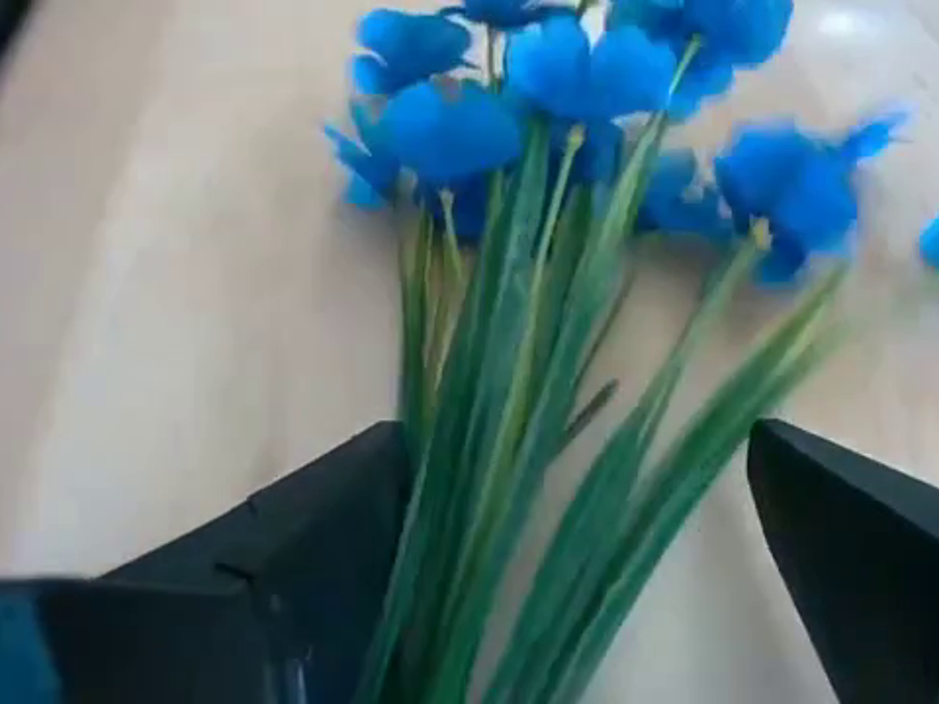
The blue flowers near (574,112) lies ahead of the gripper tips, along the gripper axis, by 5 cm.
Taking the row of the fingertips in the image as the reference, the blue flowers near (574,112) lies above it.
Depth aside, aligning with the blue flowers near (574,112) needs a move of 0 cm right and 6 cm up.
